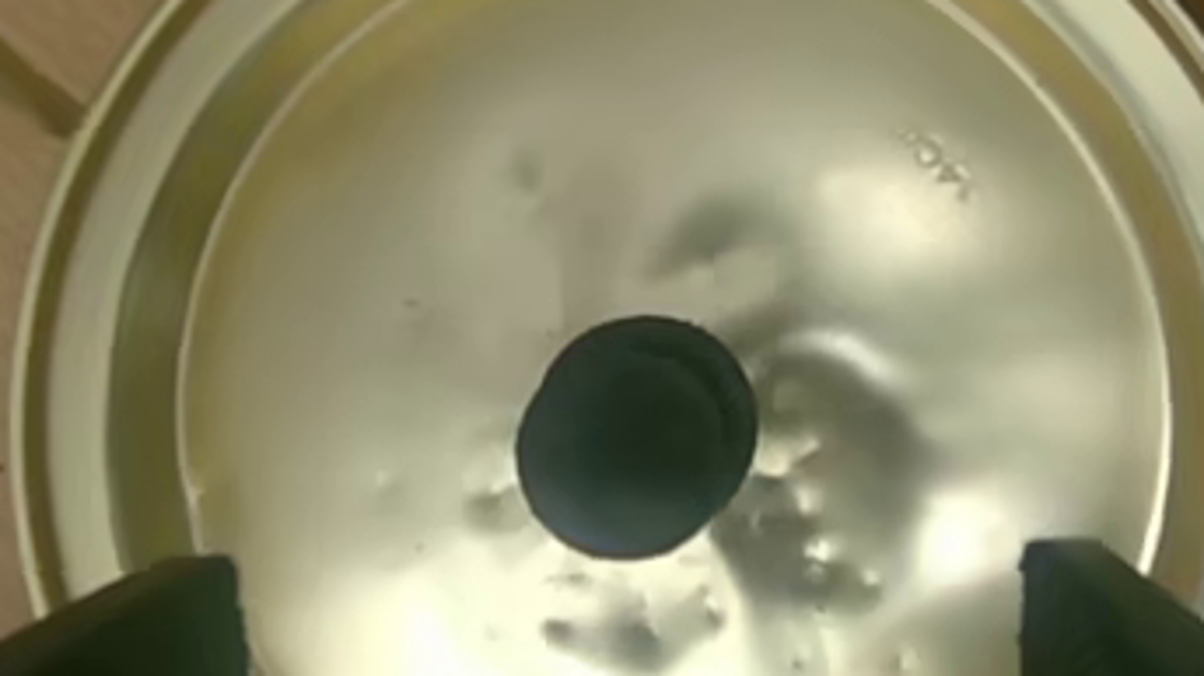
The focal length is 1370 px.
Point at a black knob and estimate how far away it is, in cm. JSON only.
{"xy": [642, 439], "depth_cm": 15.0}
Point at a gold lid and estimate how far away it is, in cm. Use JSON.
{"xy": [698, 117], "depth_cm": 17.8}
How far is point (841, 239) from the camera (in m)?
0.18
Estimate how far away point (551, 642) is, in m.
0.18
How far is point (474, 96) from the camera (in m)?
0.18
